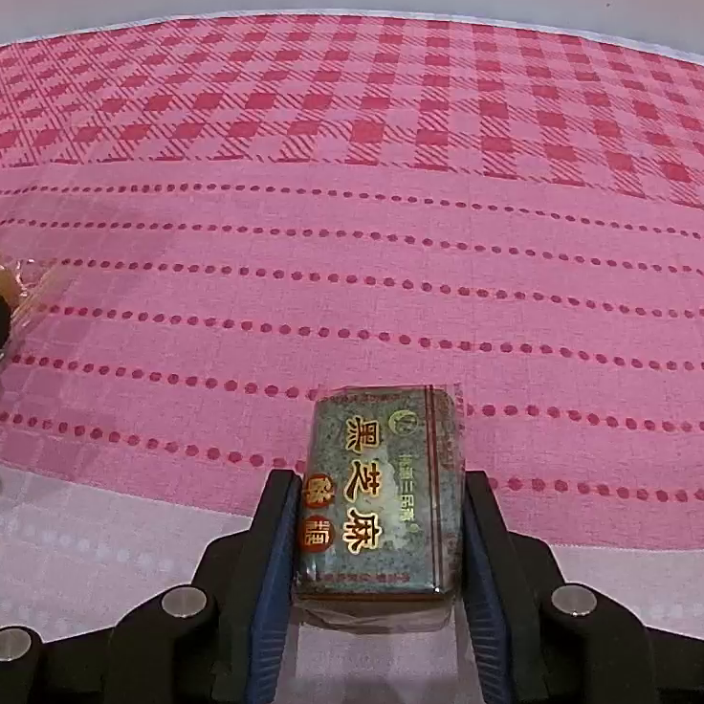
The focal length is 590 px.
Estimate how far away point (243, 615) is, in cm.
7.5
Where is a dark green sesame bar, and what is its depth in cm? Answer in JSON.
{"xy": [385, 505], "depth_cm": 10.6}
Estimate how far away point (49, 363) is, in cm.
15.0
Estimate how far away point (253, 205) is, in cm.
19.2
